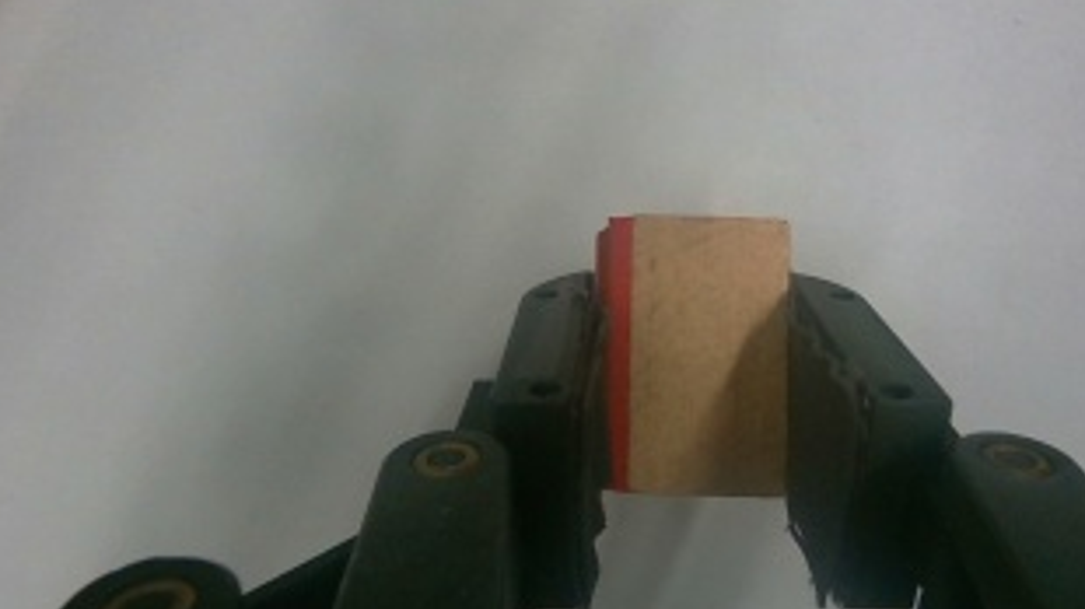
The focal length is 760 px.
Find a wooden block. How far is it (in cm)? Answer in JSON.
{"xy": [694, 271], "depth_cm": 9.0}
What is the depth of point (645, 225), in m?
0.090
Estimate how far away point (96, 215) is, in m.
0.146
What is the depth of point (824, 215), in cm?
13.7
